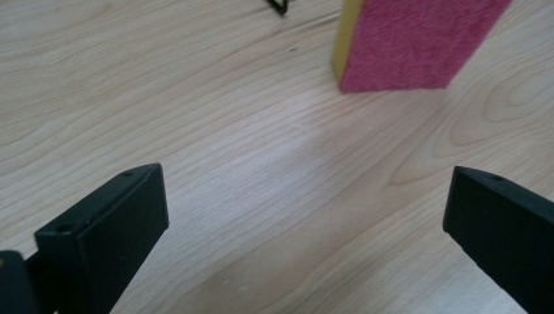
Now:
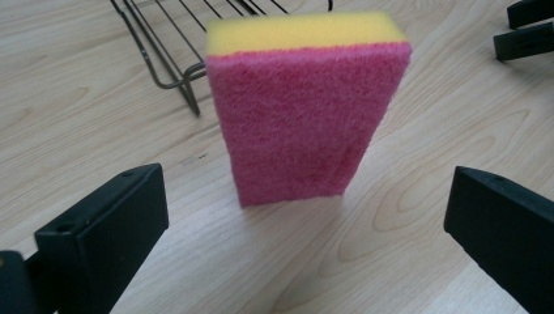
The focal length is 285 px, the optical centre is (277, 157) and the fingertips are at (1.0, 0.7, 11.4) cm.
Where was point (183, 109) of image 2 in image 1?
[266, 9]
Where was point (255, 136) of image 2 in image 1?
out of view
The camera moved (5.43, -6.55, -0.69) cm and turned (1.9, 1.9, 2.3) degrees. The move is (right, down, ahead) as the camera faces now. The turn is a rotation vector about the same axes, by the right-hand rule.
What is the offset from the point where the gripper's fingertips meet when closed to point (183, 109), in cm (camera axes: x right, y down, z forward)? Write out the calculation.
Match in image 1: (266, 9)
Lens distortion: small
Without the rotation = (266, 9) rotated by (-1.9, -1.9, -2.3) degrees = (251, 21)
Disparity in y = 21 - 109 = -88 px
Pixels from centre = 21 - 157 = -136 px
Depth = (focal length * move down - pixels from centre * move ahead) / disparity = (285 * (-6.55) - (-136) * (-0.69)) / (-88) = (-1866.75 - 93.84) / (-88) = -1960.59 / (-88) = 22.3 cm
Right of the camera = (x - centre x) * depth / focal length = (183 - 277) * 22.3 / 285 = -7.4 cm
Down from the camera = (y - centre y) * depth / focal length = (109 - 157) * 22.3 / 285 = -3.8 cm
Offset = (right, down, depth) - fingertips = (-7.4, -3.8, 22.3) - (1.0, 0.7, 11.4) = (-8.4, -4.5, 10.9) cm
Between the fingers? no
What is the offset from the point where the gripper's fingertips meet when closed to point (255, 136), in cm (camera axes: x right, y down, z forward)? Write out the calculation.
Match in image 1: out of view, so can't triangulate
Estimated depth: about 11.7 cm
Right of the camera = (x - centre x) * depth / focal length = (255 - 277) * 11.7 / 285 = -0.9 cm
Down from the camera = (y - centre y) * depth / focal length = (136 - 157) * 11.7 / 285 = -0.9 cm
Offset = (right, down, depth) - fingertips = (-0.9, -0.9, 11.7) - (1.0, 0.7, 11.4) = (-1.9, -1.6, 0.3) cm
Between the fingers? maybe
